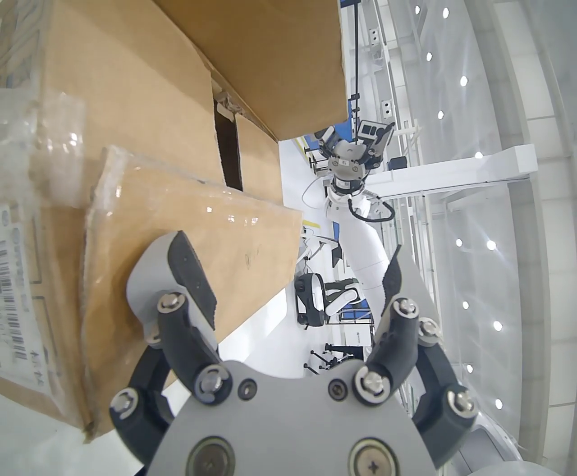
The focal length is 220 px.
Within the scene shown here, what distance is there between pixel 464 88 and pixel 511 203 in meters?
2.673

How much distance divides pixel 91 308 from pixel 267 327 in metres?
0.640

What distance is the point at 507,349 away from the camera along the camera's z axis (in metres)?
4.290

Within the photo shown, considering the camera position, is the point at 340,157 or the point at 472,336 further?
the point at 472,336

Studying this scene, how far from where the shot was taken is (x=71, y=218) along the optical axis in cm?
7.8

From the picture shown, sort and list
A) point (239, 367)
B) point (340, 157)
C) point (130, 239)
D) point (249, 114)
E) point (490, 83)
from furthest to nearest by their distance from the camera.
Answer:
point (490, 83) > point (340, 157) > point (249, 114) > point (130, 239) > point (239, 367)

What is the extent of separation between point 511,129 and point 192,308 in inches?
237.96

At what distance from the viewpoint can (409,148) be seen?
5.512 metres

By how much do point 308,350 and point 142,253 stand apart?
3.562m

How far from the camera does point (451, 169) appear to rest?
4.243 meters

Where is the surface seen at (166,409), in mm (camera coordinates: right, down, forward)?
(-42, 57, 67)

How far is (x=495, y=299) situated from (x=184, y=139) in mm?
6542

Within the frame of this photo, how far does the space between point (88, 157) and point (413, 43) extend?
7.670 m

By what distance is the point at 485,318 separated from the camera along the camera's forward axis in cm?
478.1

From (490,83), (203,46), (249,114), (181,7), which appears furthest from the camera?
(490,83)

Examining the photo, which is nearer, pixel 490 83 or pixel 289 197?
pixel 289 197

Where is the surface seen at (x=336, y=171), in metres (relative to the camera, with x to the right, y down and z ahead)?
(0.081, -0.123, 0.395)

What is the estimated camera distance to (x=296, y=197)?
3.544 metres

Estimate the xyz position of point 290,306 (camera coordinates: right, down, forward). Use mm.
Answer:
(-15, 904, 2846)

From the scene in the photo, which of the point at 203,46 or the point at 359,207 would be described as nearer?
the point at 203,46

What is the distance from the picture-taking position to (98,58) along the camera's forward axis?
0.092 meters

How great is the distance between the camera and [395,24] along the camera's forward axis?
4982 mm

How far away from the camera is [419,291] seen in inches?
3.51
